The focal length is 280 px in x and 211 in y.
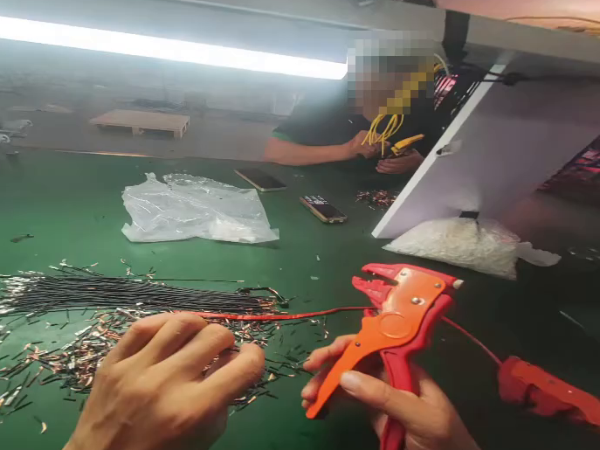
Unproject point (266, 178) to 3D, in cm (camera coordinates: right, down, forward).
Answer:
(-9.8, -17.1, 78.2)

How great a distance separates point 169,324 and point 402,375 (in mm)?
161

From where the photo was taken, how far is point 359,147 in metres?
0.81

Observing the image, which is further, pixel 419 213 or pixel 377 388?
pixel 419 213

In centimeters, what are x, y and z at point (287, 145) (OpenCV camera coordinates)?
(-4.8, -32.5, 89.6)

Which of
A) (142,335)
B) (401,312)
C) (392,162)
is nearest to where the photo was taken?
(142,335)

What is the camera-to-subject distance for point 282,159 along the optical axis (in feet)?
2.90

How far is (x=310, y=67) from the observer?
0.23m

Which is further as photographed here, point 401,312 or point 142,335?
point 401,312

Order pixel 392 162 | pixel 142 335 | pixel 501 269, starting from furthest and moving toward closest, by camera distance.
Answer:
1. pixel 392 162
2. pixel 501 269
3. pixel 142 335

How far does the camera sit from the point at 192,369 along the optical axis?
0.407 feet

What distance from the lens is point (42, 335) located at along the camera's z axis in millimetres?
226

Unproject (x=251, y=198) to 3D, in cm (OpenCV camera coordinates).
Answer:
(-10.6, -7.5, 58.5)

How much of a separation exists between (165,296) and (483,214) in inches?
20.98

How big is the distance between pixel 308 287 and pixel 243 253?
124 mm

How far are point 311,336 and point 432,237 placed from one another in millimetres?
307

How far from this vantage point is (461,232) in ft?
1.66

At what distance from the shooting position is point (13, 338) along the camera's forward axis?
0.705ft

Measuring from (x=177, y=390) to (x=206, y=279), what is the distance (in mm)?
254

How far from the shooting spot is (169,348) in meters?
0.13

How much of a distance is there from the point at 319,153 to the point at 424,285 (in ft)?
2.38

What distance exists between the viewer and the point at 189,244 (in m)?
0.42

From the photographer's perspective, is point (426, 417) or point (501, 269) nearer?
point (426, 417)
